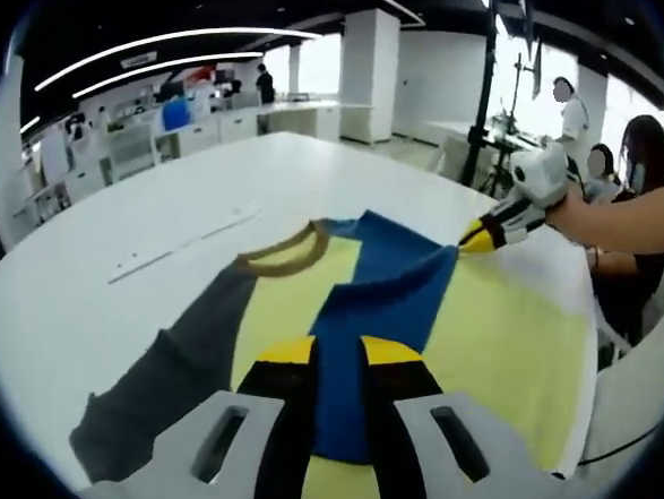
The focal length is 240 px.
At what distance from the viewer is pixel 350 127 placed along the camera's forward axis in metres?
3.823

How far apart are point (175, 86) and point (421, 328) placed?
632.0cm

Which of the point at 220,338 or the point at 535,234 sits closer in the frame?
the point at 220,338

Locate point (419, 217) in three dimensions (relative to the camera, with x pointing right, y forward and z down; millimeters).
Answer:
(151, 396, -54)

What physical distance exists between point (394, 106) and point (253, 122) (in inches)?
134.34

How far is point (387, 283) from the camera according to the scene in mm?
252

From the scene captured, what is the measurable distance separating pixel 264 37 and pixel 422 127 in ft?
14.966

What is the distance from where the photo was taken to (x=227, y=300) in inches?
9.54

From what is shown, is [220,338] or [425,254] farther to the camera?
[425,254]

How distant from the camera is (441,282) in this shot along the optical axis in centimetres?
26.5

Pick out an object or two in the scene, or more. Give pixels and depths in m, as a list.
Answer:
- dark grey sleeve (164,384): 0.153 m

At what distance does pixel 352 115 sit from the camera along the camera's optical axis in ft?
12.040

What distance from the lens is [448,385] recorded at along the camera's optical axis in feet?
0.553

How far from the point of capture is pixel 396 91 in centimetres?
398.5

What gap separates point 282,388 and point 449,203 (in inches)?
18.94

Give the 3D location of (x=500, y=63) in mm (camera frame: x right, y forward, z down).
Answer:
(2869, 2370, -3126)

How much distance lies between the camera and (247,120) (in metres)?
1.987

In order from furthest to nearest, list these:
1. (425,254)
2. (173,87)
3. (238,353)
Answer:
(173,87), (425,254), (238,353)
